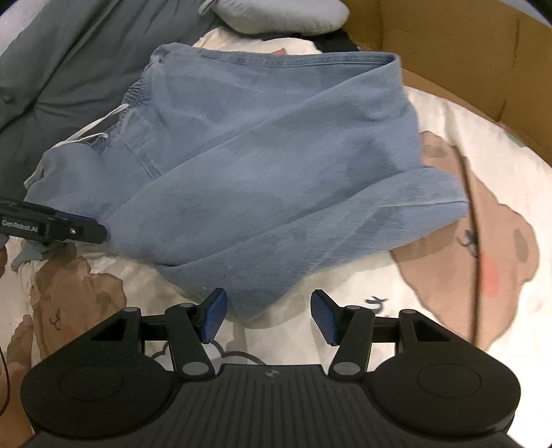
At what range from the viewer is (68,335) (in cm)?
20.6

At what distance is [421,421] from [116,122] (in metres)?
0.521

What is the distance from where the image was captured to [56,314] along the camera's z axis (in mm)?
221

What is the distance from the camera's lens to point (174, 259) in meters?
0.210

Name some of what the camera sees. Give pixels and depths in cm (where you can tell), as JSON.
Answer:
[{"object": "white bear-print sheet", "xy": [448, 275], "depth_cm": 16.8}, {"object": "grey neck pillow", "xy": [276, 13], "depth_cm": 32.5}, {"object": "thin dark cord", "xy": [471, 224]}, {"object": "dark grey blanket", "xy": [51, 69]}, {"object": "shorts", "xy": [276, 172], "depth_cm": 23.1}]

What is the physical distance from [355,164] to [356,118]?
57mm

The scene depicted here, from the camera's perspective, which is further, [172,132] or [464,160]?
[172,132]

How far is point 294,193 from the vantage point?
216mm

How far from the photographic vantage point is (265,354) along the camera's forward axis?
0.172 m

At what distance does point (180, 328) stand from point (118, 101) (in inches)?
21.87

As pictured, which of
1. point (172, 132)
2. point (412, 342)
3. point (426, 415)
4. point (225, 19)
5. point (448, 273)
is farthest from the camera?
point (225, 19)

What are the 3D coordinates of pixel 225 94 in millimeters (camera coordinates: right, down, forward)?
(-63, -187, 316)

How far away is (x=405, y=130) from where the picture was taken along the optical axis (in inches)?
8.77

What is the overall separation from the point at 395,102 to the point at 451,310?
0.697 feet

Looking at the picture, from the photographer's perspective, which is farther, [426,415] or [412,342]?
[412,342]

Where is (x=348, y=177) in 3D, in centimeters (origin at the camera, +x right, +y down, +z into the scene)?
(6.5, -4.7, 21.3)

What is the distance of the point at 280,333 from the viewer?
0.179 meters

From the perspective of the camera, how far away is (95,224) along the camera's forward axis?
20.9 centimetres
